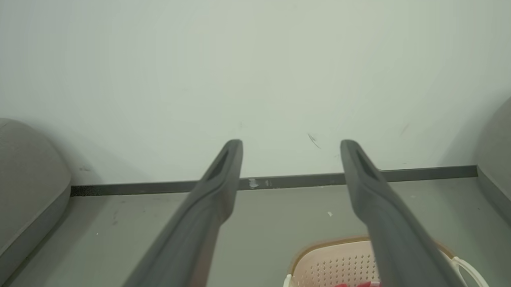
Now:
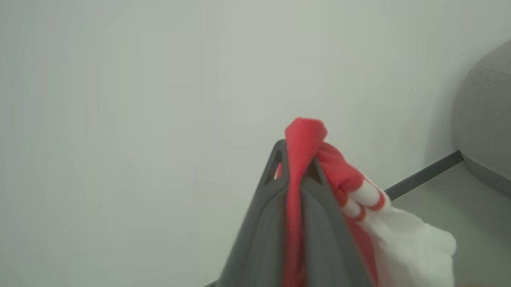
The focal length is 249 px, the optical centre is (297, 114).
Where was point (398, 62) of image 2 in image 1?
[449, 63]
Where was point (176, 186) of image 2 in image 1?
[243, 94]
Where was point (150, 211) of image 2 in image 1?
[220, 105]
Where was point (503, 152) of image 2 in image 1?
[509, 168]
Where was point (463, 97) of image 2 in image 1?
[496, 114]
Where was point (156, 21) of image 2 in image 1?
out of view
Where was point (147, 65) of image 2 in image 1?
out of view
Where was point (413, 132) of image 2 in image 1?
[440, 130]
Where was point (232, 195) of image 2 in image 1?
[277, 118]
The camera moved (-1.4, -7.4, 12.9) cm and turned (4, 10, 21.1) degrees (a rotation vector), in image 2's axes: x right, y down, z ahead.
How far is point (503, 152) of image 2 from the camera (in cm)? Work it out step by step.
In image 1: (509, 168)
Lens distortion: too large to triangulate
Depth: about 47.3 cm
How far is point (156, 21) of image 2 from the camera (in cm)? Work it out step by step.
In image 1: out of view, so can't triangulate
Depth: about 35.9 cm
